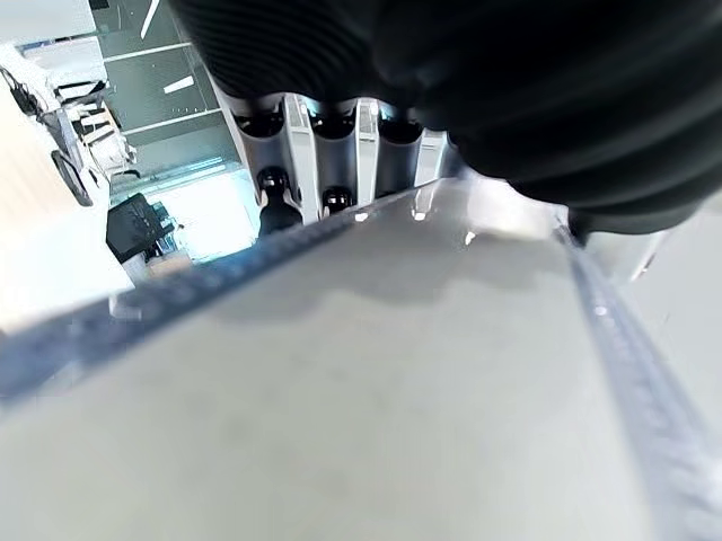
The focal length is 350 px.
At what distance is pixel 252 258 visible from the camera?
3.10 inches

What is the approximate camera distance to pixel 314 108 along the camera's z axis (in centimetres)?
11.1

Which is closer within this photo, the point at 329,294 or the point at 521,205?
the point at 329,294

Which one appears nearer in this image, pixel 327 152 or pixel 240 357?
pixel 240 357

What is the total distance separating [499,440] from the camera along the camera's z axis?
0.053 metres

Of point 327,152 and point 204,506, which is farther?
point 327,152

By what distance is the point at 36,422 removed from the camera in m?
0.054

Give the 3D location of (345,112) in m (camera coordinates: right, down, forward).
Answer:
(-0.008, -0.062, 0.122)

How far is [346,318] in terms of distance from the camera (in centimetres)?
6.9

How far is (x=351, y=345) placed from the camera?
0.214ft

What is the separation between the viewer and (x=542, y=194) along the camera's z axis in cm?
6.4

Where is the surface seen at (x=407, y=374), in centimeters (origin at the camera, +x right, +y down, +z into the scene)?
(0.7, 1.5, 6.1)

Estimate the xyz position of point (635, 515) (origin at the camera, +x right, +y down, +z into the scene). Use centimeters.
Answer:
(3.4, 2.9, 4.6)

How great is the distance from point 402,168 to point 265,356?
4.31 inches

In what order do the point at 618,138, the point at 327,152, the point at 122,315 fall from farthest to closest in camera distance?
the point at 327,152
the point at 122,315
the point at 618,138

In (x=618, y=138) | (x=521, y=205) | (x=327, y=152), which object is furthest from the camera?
(x=327, y=152)

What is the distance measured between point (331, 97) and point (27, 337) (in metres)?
0.077

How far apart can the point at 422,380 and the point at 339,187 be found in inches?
4.58

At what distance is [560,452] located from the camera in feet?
0.170

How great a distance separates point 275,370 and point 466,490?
35 mm

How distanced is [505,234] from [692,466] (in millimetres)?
67

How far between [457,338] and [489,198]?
0.053m

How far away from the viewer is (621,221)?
6.5 cm
